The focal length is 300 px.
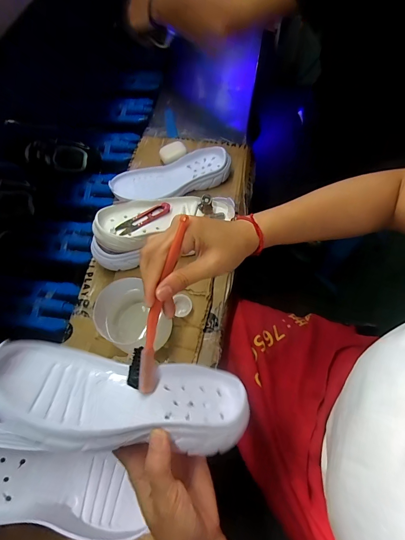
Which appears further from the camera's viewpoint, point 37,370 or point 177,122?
point 177,122

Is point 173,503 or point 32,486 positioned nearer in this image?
point 173,503

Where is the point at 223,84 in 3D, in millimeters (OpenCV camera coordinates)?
(93, -829, 1337)

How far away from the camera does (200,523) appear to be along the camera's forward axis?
0.247 metres

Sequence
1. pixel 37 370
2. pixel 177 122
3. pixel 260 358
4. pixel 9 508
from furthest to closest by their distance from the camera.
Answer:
pixel 177 122 > pixel 260 358 > pixel 9 508 > pixel 37 370

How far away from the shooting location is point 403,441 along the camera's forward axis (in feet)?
0.724

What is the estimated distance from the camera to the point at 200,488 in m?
0.276

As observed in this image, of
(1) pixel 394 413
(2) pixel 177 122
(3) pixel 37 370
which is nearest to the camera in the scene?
(1) pixel 394 413

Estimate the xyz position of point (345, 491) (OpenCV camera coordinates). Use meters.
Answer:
(0.109, 0.170, 0.229)

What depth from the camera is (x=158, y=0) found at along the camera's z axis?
0.642 meters

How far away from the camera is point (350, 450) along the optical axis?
243mm

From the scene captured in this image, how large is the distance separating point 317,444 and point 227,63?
4.409 feet

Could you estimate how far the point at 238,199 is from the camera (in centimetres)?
59.7

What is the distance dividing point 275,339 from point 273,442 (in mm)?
161

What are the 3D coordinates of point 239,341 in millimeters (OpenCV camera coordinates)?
(60, 119, 493)

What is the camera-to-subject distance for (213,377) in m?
0.314

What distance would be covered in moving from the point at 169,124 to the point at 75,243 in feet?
1.172

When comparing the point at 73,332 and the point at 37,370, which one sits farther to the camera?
the point at 73,332

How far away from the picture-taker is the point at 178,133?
2.285 ft

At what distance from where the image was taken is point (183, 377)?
0.311 meters

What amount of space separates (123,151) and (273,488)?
73.3 cm

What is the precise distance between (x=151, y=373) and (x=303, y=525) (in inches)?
10.65

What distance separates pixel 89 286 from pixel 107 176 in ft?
0.970
